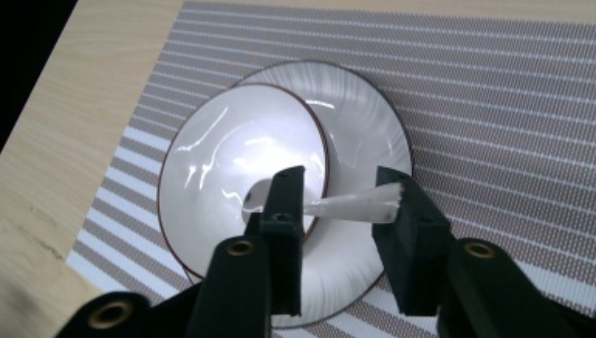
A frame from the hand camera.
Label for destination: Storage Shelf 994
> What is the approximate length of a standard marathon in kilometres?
A standard marathon is approximately 42.2 kilometres long.
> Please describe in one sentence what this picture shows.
Two black gripper fingers are positioned around the handle of a pale utensil that rests in a white bowl, with a white plate and a striped placemat beneath it on a light-coloured table.
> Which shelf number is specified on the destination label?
The destination label specifies shelf number 994.
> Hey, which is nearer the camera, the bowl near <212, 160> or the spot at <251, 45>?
the bowl near <212, 160>
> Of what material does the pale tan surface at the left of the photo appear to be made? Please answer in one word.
Wood
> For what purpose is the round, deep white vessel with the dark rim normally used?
It is normally used for holding or serving food, such as soup or cereal.
